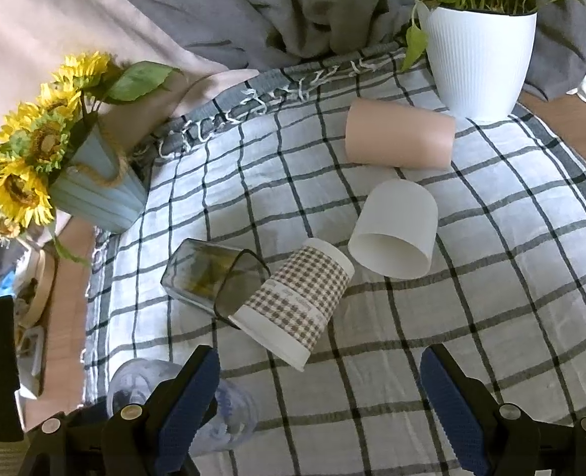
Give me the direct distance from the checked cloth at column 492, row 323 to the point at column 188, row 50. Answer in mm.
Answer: 566
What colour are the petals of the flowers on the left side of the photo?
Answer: The petals are yellow.
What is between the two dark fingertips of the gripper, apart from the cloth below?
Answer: Nothing, it's empty
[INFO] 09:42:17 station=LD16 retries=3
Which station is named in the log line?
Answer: LD16
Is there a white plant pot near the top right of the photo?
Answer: Yes, a white pot with a green plant stands there.
